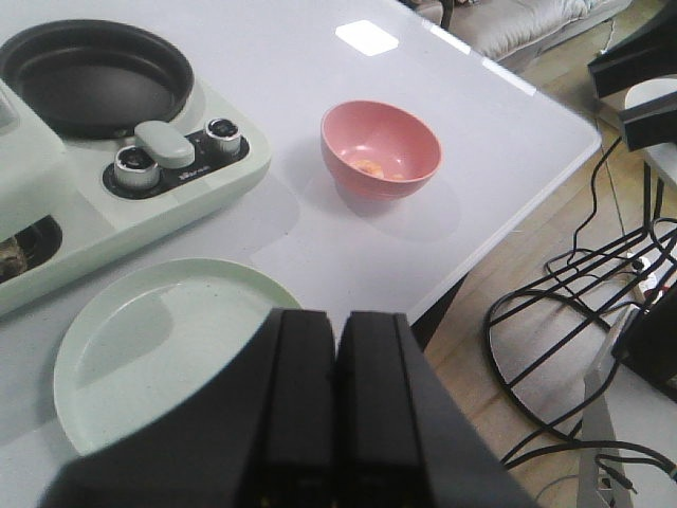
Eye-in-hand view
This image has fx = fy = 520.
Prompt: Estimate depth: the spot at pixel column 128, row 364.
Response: 38.0 centimeters

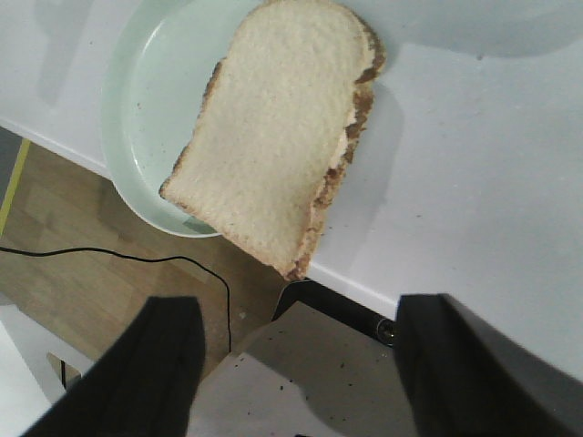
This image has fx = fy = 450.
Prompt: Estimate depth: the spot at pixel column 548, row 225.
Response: 21.4 centimeters

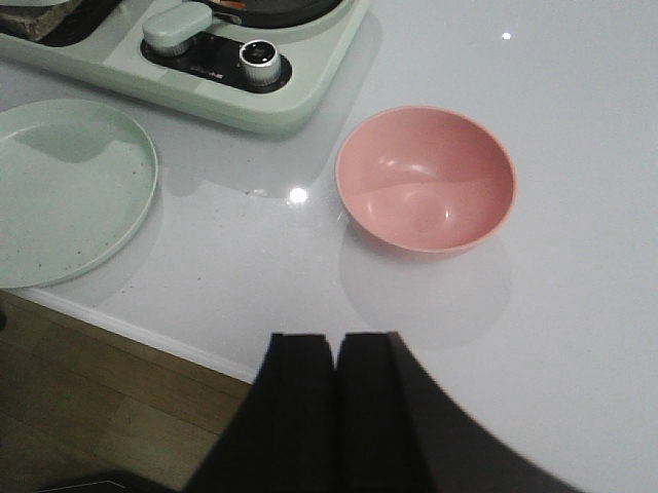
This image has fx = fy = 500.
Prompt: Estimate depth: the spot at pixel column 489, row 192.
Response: 38.5 centimeters

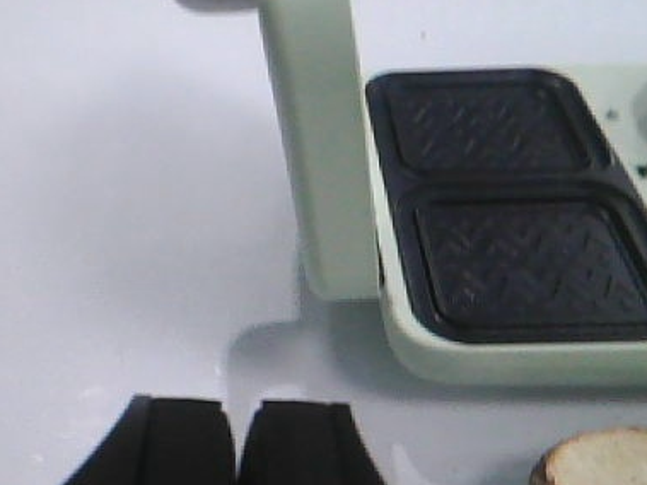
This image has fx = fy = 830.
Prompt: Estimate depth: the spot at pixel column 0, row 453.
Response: 41.8 centimeters

